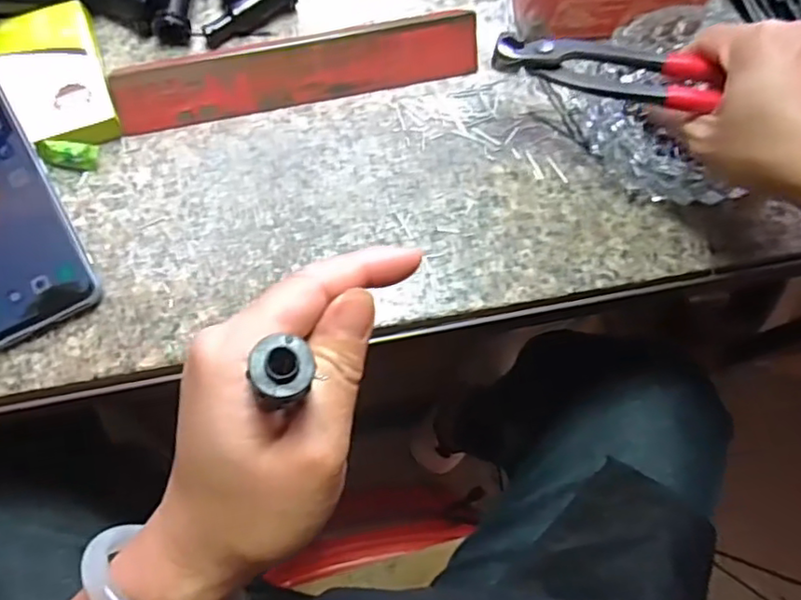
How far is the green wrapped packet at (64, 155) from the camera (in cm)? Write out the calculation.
Edge pixels: (37, 151), (99, 159)
Real size ≈ 3.8 cm
Apparent size = sqrt((99 - 37)^2 + (159 - 151)^2) = 63 px
Focal length ≈ 620 px
Distance from the camera = focal length * real size / apparent size = 620 * 3.8 / 63 = 37.4 cm
